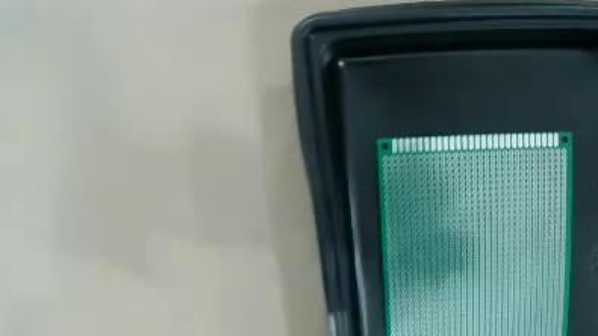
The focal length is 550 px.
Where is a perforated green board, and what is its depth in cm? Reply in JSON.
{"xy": [476, 208], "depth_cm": 21.7}
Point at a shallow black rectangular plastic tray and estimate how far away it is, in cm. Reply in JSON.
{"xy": [439, 68], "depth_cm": 20.4}
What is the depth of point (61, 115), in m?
0.21
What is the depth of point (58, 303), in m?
0.23
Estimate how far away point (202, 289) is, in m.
0.23
